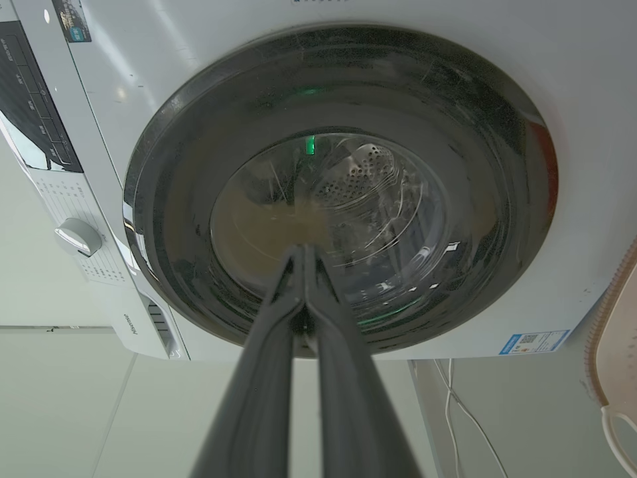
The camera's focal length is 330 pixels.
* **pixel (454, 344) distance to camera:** 0.605 m.
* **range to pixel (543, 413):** 0.744 m.
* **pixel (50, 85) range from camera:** 0.327 m.
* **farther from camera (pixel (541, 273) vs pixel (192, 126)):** Pixel (541, 273).
